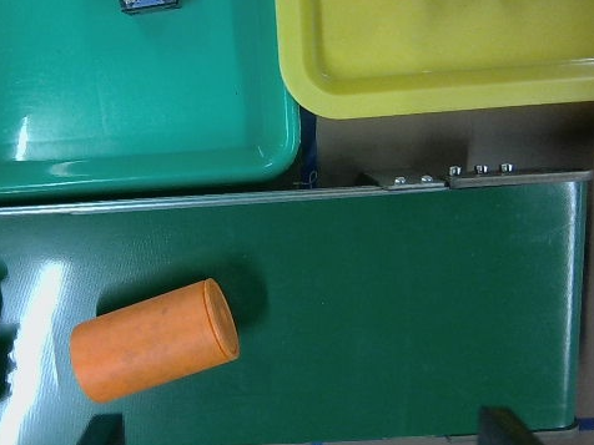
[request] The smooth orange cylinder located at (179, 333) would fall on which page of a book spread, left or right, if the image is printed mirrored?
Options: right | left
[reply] right
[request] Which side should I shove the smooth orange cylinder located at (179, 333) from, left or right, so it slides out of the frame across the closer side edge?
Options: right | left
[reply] right
